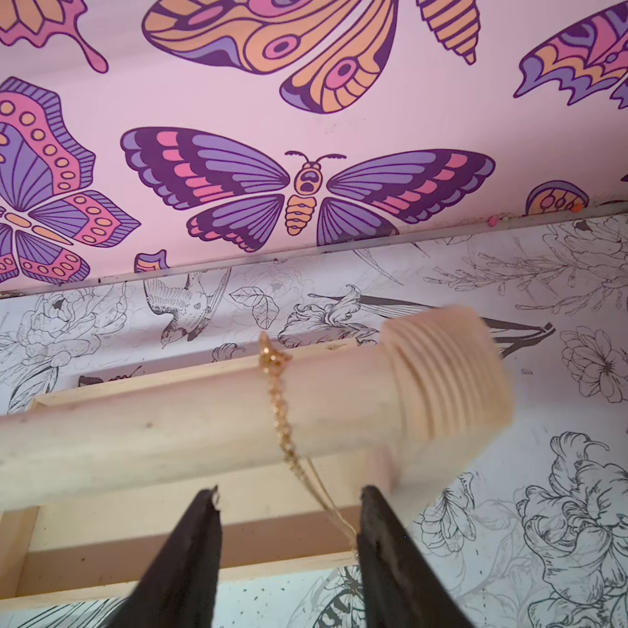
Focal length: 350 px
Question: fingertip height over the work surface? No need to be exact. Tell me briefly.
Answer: I'd estimate 201 mm.

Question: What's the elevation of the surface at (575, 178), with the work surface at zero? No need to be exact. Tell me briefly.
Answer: It's 24 mm up.

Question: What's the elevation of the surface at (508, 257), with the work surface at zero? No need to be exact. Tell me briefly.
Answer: It's 0 mm up.

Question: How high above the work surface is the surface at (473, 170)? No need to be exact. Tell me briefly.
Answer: Its height is 53 mm.

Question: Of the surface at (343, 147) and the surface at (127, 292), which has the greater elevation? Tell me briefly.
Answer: The surface at (343, 147) is higher.

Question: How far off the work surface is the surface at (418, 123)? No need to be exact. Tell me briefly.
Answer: It's 111 mm up.

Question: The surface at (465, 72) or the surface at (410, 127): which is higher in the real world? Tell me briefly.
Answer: It's the surface at (465, 72).

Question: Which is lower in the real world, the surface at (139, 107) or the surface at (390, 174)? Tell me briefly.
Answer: The surface at (390, 174) is lower.

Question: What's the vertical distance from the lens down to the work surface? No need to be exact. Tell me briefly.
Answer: It's 307 mm up.

